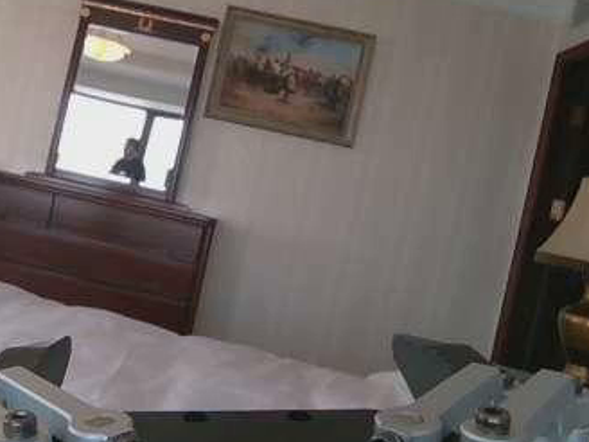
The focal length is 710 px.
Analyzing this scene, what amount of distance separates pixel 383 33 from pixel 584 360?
6.168ft

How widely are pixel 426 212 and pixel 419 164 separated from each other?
24.5cm

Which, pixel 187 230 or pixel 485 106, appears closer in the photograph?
pixel 187 230

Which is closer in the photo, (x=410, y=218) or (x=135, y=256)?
(x=135, y=256)

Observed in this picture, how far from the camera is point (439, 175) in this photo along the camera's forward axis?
144.82 inches

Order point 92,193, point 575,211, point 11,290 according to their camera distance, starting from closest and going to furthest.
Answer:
point 11,290
point 575,211
point 92,193

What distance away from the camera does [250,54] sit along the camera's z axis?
3.549 metres

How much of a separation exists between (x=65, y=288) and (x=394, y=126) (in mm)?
1792

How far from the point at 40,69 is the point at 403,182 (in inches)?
75.37

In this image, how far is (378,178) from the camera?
364.5 cm

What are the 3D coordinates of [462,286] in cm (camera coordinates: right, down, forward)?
(82.3, 32.2, 370.2)

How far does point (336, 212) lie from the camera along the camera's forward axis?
3.625 m

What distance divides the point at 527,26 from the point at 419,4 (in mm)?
550

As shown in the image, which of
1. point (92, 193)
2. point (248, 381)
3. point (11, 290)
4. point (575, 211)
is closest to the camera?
point (248, 381)

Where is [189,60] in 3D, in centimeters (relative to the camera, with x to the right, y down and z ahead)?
(-52.5, -80.6, 348.9)

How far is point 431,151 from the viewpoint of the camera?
3.672 meters

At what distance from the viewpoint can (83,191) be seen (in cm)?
304.8

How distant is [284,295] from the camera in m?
3.604

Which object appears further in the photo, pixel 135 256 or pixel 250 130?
pixel 250 130

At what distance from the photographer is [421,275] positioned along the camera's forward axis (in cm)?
367.9

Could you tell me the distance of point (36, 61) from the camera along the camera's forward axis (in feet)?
11.216

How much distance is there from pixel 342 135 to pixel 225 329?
44.67 inches

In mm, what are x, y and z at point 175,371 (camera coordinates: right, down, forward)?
(-225, 281, 1329)
